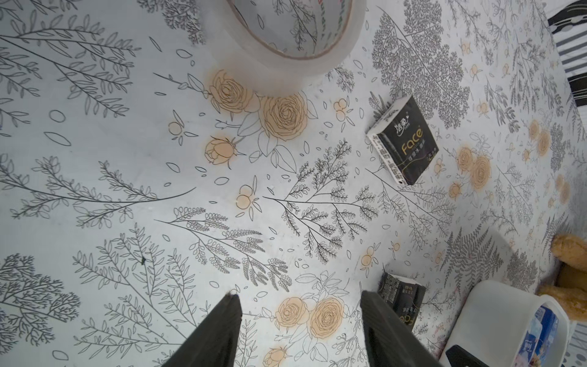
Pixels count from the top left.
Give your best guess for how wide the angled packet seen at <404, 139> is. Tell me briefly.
49 millimeters
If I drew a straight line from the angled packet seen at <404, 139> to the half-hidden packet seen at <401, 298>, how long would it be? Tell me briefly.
That's roughly 145 millimeters.
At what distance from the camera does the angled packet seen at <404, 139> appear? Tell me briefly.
The angled packet seen at <404, 139> sits about 182 millimeters away.
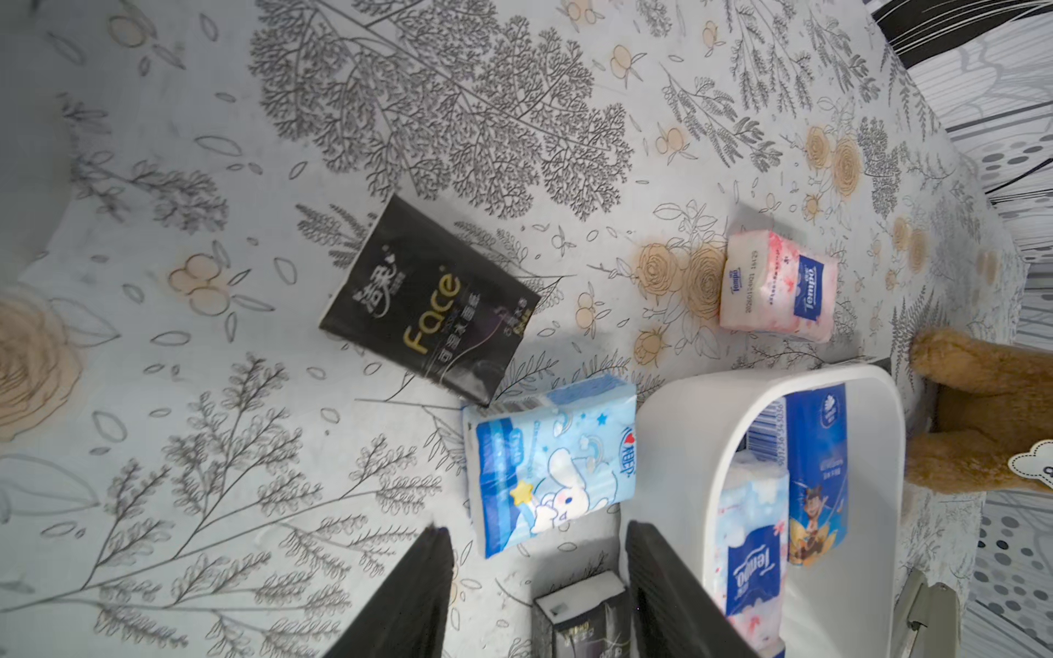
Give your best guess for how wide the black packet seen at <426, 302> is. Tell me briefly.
61 millimeters
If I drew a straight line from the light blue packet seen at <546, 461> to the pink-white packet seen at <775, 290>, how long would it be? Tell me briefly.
That's roughly 155 millimeters.
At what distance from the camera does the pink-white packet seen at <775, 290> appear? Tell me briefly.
The pink-white packet seen at <775, 290> sits about 202 millimeters away.
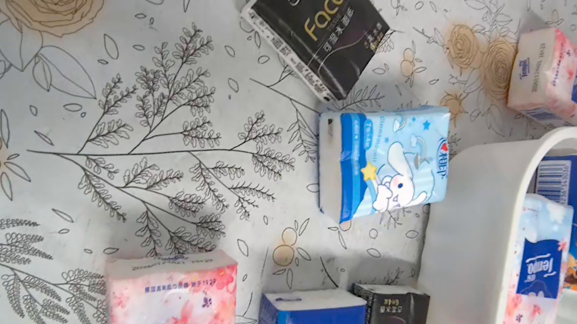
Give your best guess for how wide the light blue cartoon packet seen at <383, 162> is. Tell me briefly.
48 millimeters
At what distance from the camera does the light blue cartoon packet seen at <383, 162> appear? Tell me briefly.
The light blue cartoon packet seen at <383, 162> sits about 196 millimeters away.
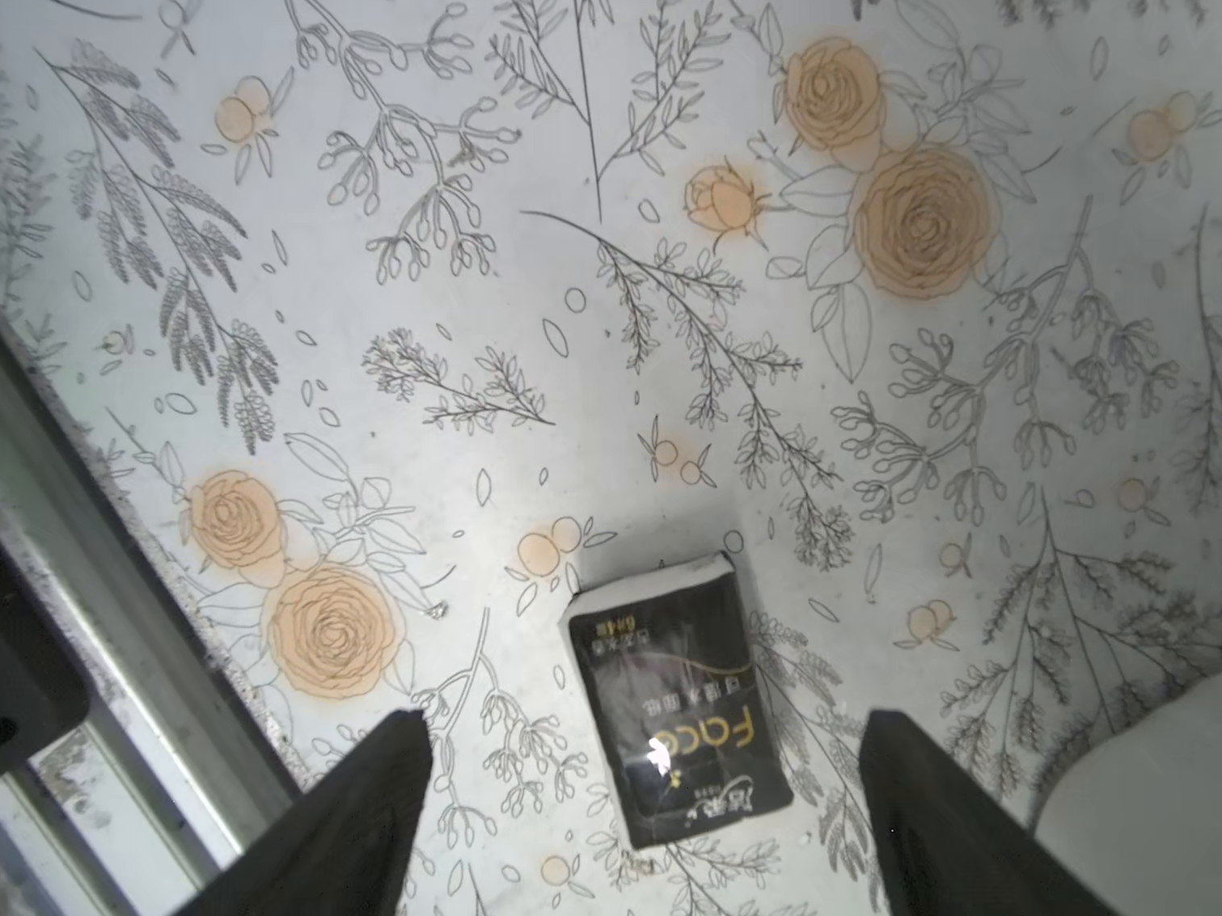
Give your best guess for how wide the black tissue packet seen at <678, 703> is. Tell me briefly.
42 millimeters
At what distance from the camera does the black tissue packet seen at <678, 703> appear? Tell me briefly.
The black tissue packet seen at <678, 703> sits about 138 millimeters away.
